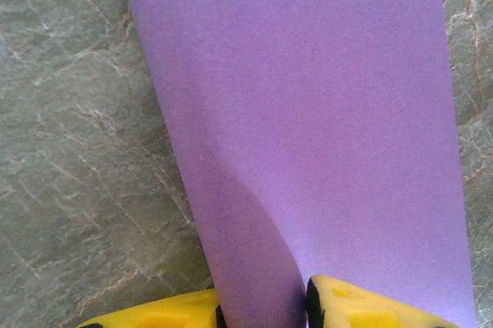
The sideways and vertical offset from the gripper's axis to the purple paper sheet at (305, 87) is 1.1 centimeters right and 5.5 centimeters up.
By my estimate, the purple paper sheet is 8.6 centimeters from the camera.
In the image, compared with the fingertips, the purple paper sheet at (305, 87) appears higher.
